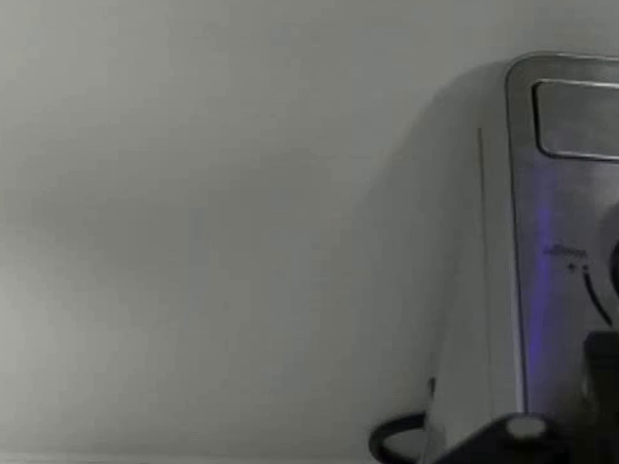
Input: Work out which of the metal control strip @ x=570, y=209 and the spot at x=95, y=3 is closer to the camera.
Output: Should be the metal control strip @ x=570, y=209.
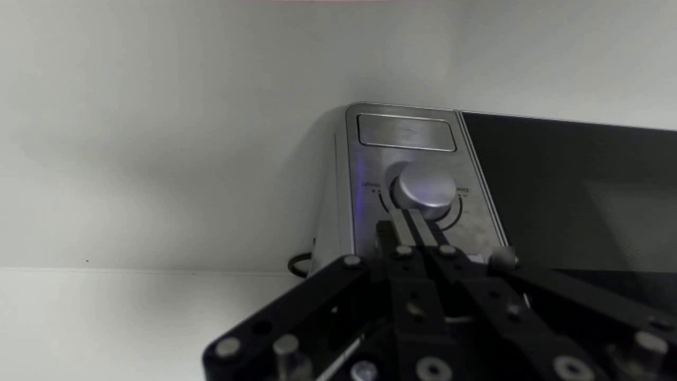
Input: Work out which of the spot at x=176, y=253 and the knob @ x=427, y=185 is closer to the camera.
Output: Should be the knob @ x=427, y=185.
